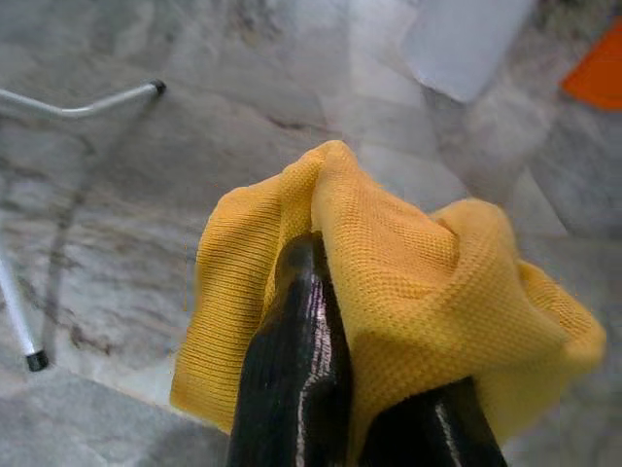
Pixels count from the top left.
Could you check which is nearer to the camera, the spot at (574, 260) or the spot at (415, 264)?
the spot at (415, 264)
what is distance of the spot at (99, 166) to the camera
Use centimeters.
83.7 centimetres
From where this photo was taken, how far away is the spot at (99, 80), in centimeters?
88.0 centimetres
Is the spot at (598, 134) in excess of 150 centimetres from the lens?
nope
distance from camera to the spot at (372, 146), in centimeters?
85.9 centimetres
